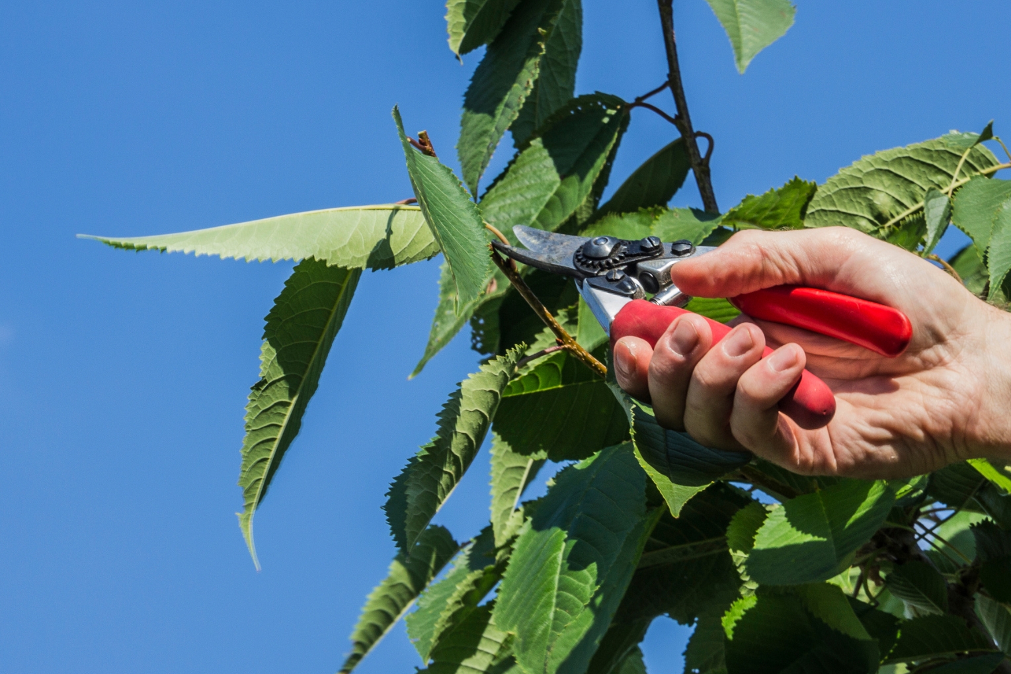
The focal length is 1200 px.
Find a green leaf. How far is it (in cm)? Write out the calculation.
Position in the image: (309, 239)
Opposite edges: (80, 237), (433, 237)
Span in pixels = 433 - 80 = 353 px
Actual span ~ 17.5 cm
Depth = focal length * actual span / span in pixels = 1200 * 17.5 / 353 = 59.5 cm
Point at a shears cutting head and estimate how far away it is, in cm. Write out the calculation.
Position in the image: (607, 267)
Opposite edges: (492, 244), (688, 297)
Span in pixels = sqrt((688 - 492)**2 + (297 - 244)**2) = 203 px
Actual span ~ 10.0 cm
Depth = focal length * actual span / span in pixels = 1200 * 10.0 / 203 = 59.1 cm
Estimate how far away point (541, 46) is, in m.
0.744
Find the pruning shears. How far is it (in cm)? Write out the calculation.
Position in the image: (656, 303)
Opposite edges: (496, 242), (900, 352)
Span in pixels = sqrt((900 - 496)**2 + (352 - 242)**2) = 419 px
Actual span ~ 20.0 cm
Depth = focal length * actual span / span in pixels = 1200 * 20.0 / 419 = 57.3 cm
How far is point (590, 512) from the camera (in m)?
0.575
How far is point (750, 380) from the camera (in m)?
0.501
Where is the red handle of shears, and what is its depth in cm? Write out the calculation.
Position in the image: (660, 318)
Opposite edges: (622, 308), (833, 409)
Span in pixels = sqrt((833 - 622)**2 + (409 - 308)**2) = 234 px
Actual span ~ 9.8 cm
Depth = focal length * actual span / span in pixels = 1200 * 9.8 / 234 = 50.3 cm
